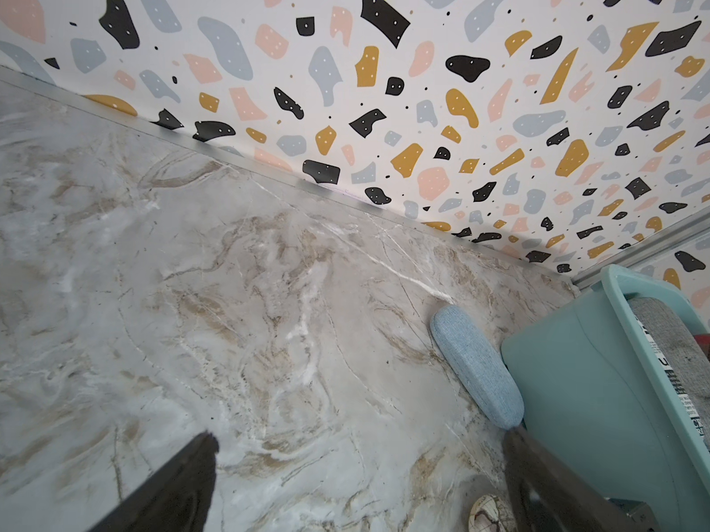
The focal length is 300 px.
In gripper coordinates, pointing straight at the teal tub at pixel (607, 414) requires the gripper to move down.
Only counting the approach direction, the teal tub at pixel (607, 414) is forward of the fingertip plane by 15 cm.
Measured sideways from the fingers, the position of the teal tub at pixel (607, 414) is 25 cm to the right.
